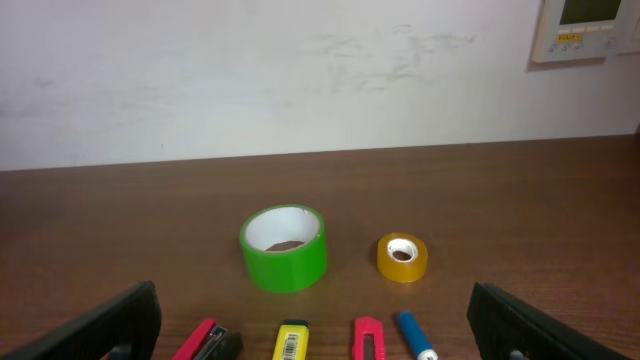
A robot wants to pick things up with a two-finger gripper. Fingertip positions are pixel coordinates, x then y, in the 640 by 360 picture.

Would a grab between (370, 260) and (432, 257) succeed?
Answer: Yes

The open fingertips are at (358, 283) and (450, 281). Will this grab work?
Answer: No

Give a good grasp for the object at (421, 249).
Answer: [[367, 256], [436, 263]]

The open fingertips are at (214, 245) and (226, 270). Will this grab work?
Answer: No

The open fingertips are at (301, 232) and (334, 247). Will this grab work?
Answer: No

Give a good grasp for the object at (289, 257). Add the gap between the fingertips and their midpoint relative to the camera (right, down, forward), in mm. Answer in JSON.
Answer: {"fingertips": [[296, 244], [337, 234]], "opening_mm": 48, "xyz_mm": [0, 68, 365]}

